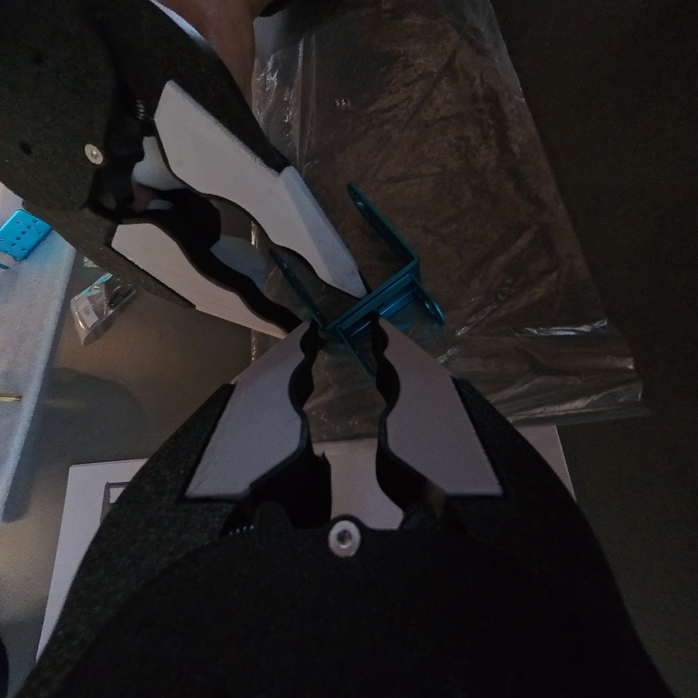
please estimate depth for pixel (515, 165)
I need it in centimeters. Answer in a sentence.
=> Pixel (515, 165) sits 15.5 centimeters from the camera.
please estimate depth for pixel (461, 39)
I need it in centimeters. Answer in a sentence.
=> Pixel (461, 39) sits 18.6 centimeters from the camera.
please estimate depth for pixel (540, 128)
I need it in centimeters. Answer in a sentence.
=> Pixel (540, 128) sits 15.7 centimeters from the camera.
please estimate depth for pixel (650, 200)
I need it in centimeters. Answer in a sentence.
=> Pixel (650, 200) sits 13.2 centimeters from the camera.
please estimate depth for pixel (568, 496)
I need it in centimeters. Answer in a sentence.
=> Pixel (568, 496) sits 6.2 centimeters from the camera.
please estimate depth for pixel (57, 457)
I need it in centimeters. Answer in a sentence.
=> Pixel (57, 457) sits 20.3 centimeters from the camera.
